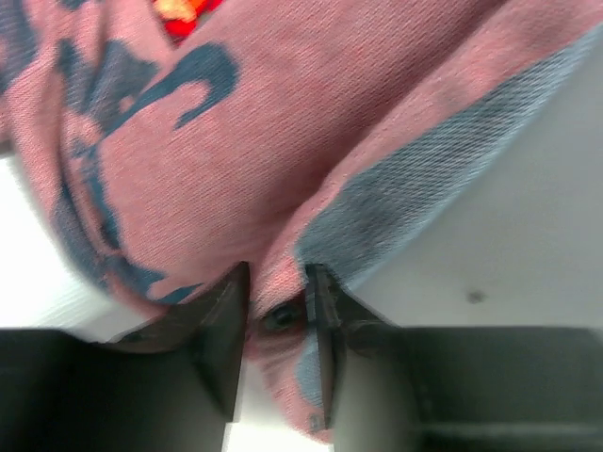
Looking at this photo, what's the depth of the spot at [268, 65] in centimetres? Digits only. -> 12.3
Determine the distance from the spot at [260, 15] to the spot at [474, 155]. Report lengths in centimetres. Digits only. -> 8.2
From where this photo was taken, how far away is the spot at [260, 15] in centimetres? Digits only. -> 12.1
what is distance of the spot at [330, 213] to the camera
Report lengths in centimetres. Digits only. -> 12.5
